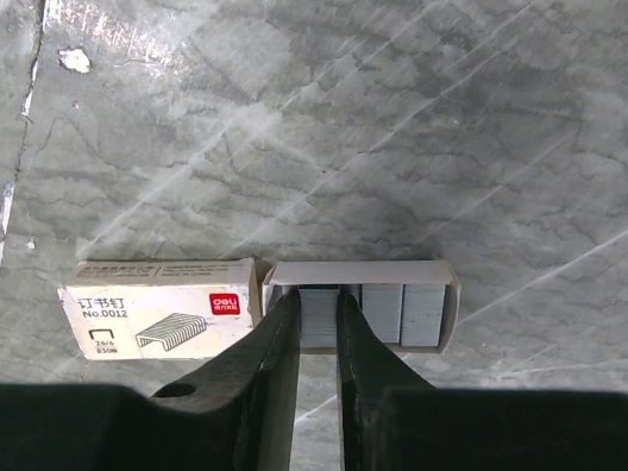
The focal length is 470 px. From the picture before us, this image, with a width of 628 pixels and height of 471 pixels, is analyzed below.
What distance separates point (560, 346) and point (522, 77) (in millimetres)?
105

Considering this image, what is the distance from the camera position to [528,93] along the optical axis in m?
0.120

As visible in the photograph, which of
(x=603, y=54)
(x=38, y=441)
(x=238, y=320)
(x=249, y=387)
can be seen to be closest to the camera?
(x=38, y=441)

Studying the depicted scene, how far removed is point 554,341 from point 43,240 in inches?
7.02

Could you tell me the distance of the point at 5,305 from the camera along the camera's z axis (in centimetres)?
15.9

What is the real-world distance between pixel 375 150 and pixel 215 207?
49 millimetres

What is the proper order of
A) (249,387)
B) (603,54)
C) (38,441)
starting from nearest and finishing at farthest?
(38,441), (249,387), (603,54)

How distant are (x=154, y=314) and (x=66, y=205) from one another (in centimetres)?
4.1

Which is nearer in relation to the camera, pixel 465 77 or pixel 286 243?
pixel 465 77

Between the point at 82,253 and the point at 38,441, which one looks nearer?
the point at 38,441

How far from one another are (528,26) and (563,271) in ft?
0.265

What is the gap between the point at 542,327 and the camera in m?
0.165

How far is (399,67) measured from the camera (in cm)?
11.7

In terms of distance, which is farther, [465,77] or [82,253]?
[82,253]

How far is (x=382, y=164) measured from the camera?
0.432 feet

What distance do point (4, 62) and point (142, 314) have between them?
7.4 centimetres

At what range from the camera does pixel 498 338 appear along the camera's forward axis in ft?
0.553

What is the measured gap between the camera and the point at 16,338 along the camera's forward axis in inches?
6.61

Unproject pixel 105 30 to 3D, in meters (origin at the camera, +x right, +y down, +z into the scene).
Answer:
(-0.049, -0.049, 0.113)

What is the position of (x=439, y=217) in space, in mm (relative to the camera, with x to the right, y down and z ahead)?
(38, -6, 141)

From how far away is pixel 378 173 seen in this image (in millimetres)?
133

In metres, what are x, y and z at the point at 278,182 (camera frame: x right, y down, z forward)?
(-0.010, -0.015, 0.135)

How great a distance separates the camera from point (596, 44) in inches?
4.48
